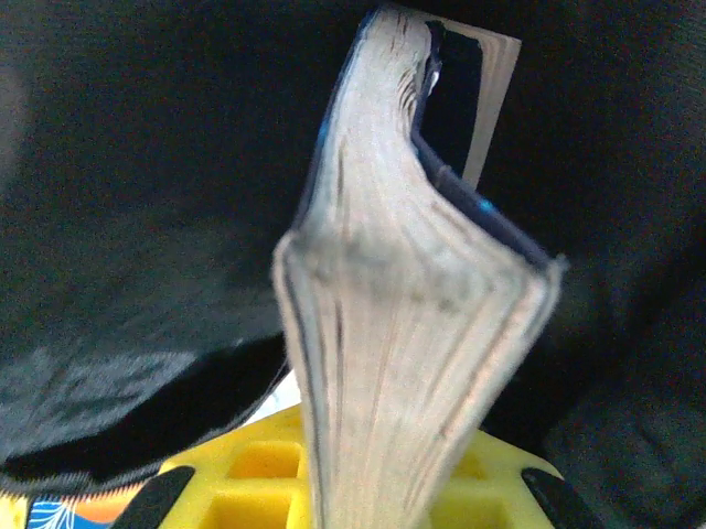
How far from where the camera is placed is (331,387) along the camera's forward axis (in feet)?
0.168

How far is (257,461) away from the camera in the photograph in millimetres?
72

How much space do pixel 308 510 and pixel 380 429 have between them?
1.5cm

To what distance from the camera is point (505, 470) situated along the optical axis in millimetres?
63

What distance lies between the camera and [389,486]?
0.166 feet

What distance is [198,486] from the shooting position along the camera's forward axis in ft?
0.193

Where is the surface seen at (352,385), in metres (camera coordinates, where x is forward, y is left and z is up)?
(0.051, 0.000, -0.015)

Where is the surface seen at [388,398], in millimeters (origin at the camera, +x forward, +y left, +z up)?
(51, -5, -16)

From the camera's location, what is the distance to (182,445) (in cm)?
16.2

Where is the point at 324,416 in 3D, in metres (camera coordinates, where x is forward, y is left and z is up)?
(0.051, 0.003, -0.018)

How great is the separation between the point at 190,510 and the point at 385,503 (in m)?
0.024

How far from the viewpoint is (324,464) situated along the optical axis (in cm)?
5.1

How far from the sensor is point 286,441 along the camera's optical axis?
0.235 ft

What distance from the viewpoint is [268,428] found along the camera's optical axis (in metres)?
0.076
